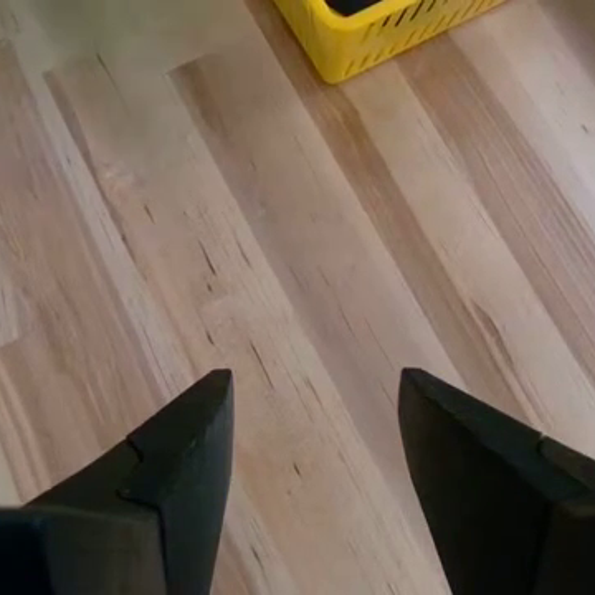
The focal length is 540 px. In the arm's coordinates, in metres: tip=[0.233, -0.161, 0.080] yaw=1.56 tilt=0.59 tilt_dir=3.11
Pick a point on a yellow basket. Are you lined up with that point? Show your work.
Yellow basket: pixel (349, 42)
Spot straight below the gripper: (300, 405)
Error right in the picture ~ 0.015 m
Error up in the picture ~ 0.118 m
Picture right, in the arm's axes = (cos(yaw), sin(yaw)) = (cos(1.56), sin(1.56)) = (0.011, 1.000)
Picture up, in the arm's axes = (-sin(yaw), cos(yaw)) = (-1.000, 0.011)
Move = error right * picture right + error up * picture up = 0.015 * (0.011, 1.000) + 0.118 * (-1.000, 0.011) = (-0.118, 0.016) m
Target = tip + move = (0.233, -0.161) + (-0.118, 0.016) = (0.115, -0.145) m
Distance to move = sqrt((-0.118)**2 + 0.016**2) = 0.119 m
Lined up (within 0.02 m)? 0.119 >= 0.02, so no
